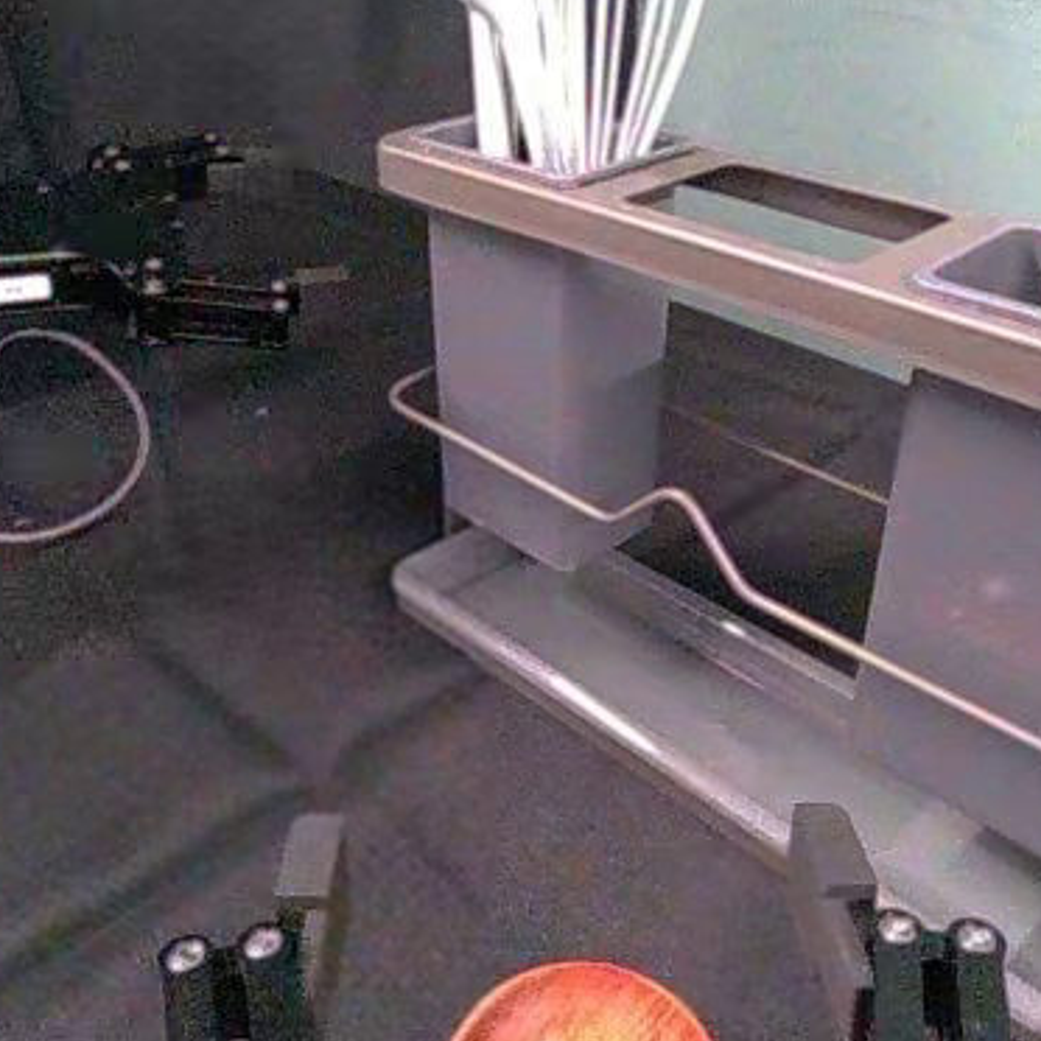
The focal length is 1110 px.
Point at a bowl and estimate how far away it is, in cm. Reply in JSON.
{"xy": [580, 1025], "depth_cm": 23.2}
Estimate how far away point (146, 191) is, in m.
0.42
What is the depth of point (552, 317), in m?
0.29
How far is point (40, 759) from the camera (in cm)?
33.9
